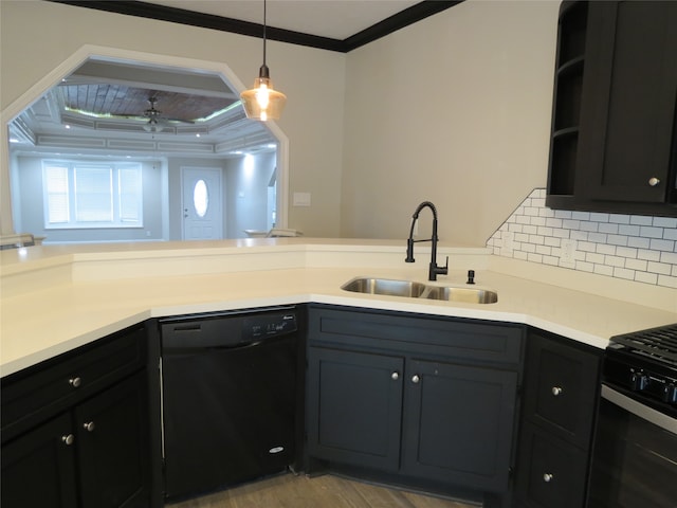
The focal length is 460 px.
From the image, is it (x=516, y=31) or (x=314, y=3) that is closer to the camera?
(x=516, y=31)

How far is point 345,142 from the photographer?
4.19 metres

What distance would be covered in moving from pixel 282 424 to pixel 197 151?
30.6 ft

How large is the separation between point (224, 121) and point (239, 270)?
19.3 ft

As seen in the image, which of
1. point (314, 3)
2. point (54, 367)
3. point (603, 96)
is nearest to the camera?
point (54, 367)

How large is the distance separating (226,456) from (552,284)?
1794 millimetres

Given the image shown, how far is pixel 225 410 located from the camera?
1.97m

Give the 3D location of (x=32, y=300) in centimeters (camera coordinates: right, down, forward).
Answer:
(-120, 18, 182)

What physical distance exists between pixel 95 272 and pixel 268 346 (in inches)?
35.6

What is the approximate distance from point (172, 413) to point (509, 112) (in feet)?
7.61

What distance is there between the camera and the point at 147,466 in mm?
1834

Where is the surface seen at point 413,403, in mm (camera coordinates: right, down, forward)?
(323, 647, 2008)

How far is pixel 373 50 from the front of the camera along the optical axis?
12.3ft

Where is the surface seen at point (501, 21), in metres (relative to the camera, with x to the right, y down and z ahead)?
(0.94, -1.34, 2.68)

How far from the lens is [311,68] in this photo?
3.99 metres

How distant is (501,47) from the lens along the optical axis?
2.69m

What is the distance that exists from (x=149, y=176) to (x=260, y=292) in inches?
461

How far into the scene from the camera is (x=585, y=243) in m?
2.25

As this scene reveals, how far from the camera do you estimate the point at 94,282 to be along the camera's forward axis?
215cm

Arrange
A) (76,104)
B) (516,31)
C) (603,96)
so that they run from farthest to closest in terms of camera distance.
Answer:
(76,104)
(516,31)
(603,96)

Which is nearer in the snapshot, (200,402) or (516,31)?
(200,402)

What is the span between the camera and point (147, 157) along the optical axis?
11.6 metres
